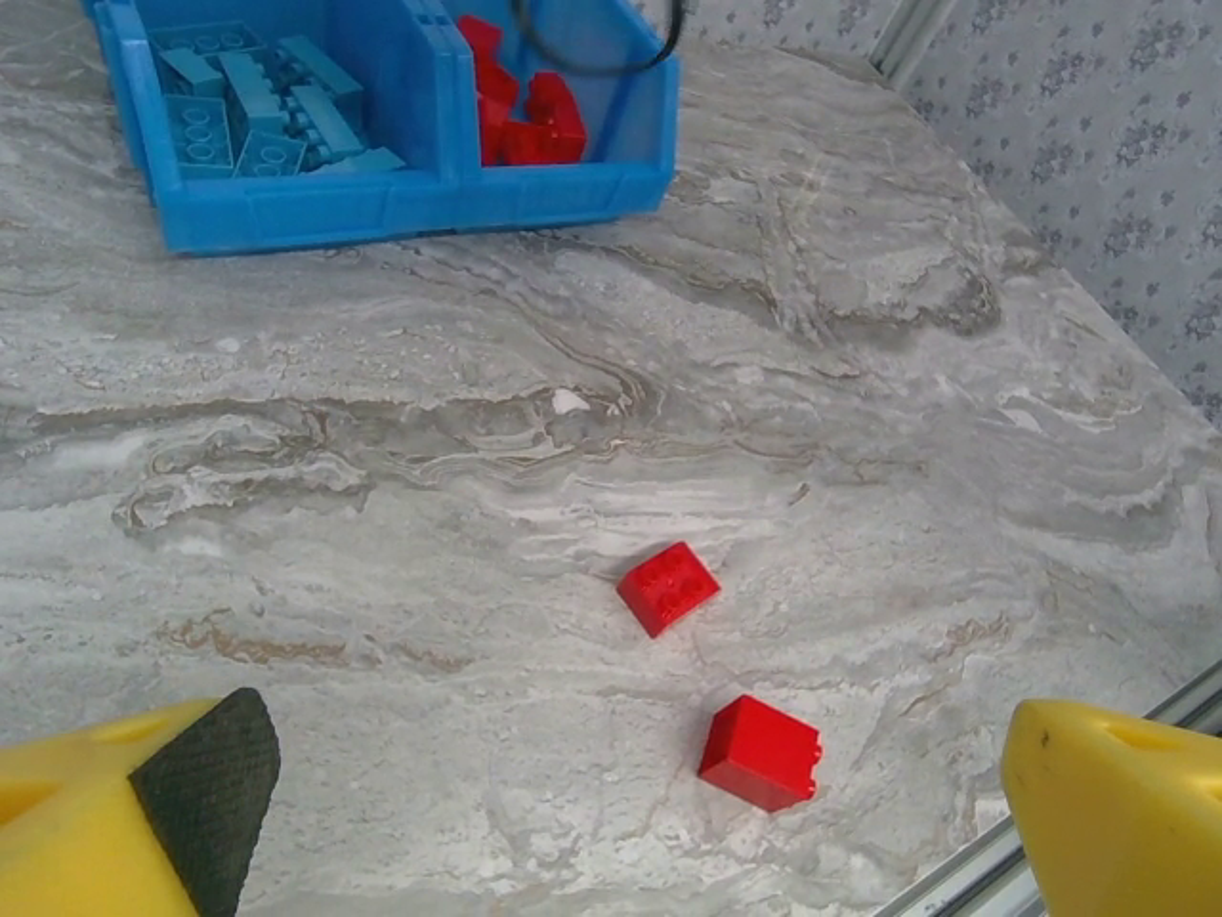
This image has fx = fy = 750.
<question>If the blue brick at (270, 157) were slid straight up to the top edge of the photo, would it still be in the right half?</question>
<answer>No.</answer>
<question>Would rotating the camera to the right push the blue brick at (270, 157) further from the centre of view?</question>
<answer>Yes.</answer>
